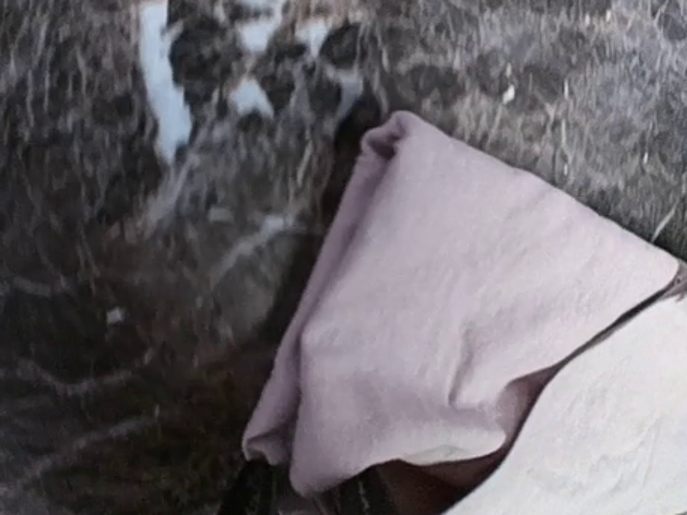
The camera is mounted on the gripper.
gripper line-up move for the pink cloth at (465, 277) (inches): right 1.2, up 1.3
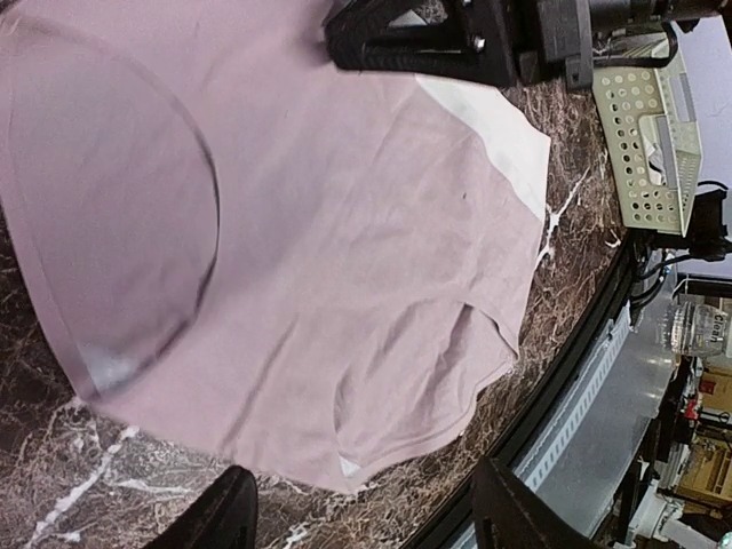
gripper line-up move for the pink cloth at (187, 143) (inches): left 2.8, up 3.1
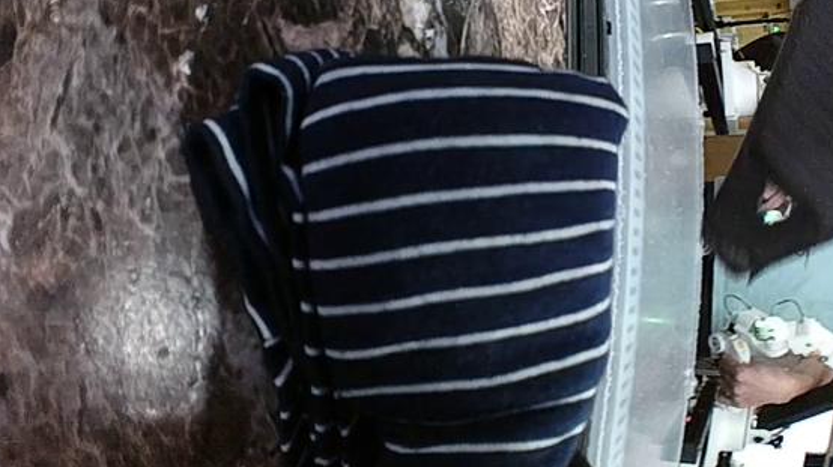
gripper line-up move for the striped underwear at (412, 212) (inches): left 0.3, up 2.2
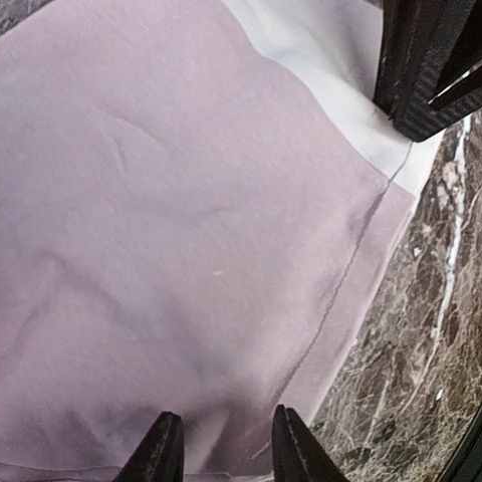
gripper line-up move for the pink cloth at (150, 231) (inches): left 1.0, up 1.9
